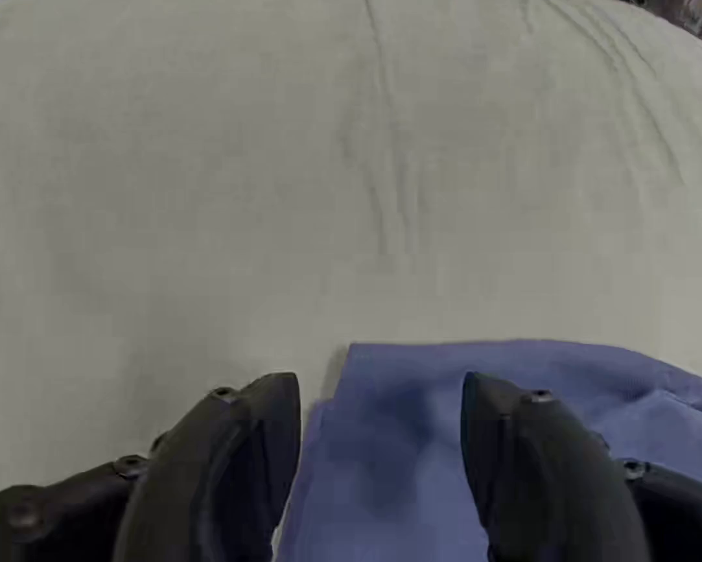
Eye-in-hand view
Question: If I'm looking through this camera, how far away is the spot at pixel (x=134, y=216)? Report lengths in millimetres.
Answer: 176

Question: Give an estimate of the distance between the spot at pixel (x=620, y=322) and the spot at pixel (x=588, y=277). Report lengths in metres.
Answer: 0.034

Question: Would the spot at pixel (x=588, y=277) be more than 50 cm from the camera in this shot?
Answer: No.

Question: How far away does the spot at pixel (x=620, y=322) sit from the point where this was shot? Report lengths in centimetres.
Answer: 17.5

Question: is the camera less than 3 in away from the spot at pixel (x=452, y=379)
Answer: No.

